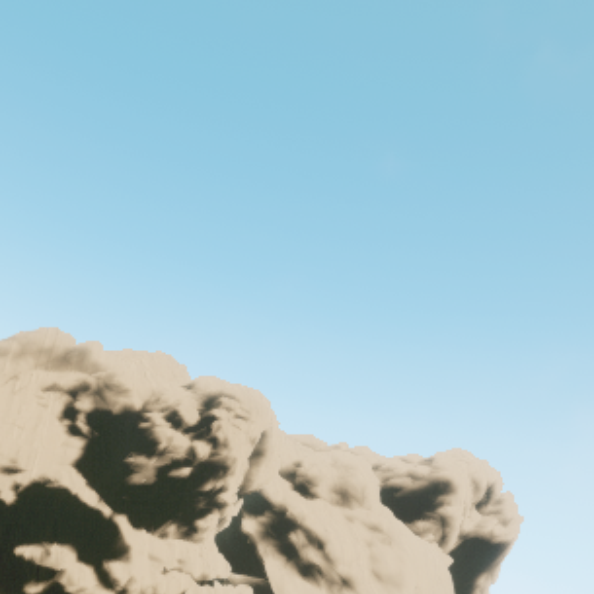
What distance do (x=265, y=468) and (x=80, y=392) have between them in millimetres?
21968

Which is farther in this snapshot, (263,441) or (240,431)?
(263,441)

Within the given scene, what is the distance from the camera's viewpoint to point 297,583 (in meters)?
67.8

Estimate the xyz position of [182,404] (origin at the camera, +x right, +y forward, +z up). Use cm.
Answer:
(-1223, 6359, -1181)

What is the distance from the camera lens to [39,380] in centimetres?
6299

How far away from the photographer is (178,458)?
189 feet

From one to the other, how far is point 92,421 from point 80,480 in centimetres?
894

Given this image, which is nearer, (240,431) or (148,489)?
(148,489)

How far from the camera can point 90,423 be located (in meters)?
61.2

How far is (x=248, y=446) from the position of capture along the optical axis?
2499 inches

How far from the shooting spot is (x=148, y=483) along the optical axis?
55.3 metres

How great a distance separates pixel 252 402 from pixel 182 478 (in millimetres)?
12662

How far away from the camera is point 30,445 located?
5527 centimetres

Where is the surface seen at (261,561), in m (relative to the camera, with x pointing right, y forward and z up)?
(-4.32, 72.47, -32.90)

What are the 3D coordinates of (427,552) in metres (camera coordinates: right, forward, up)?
(16.40, 79.24, -33.42)

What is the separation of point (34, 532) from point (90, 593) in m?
7.94

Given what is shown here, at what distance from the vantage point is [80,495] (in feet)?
171

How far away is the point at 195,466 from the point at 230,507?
6000 millimetres

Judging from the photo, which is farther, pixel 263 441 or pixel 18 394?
pixel 263 441

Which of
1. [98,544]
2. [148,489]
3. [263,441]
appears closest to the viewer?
[98,544]

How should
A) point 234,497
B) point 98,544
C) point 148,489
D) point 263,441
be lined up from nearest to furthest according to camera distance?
point 98,544 < point 148,489 < point 234,497 < point 263,441

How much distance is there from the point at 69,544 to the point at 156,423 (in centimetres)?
1457

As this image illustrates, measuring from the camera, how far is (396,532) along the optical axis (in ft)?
260
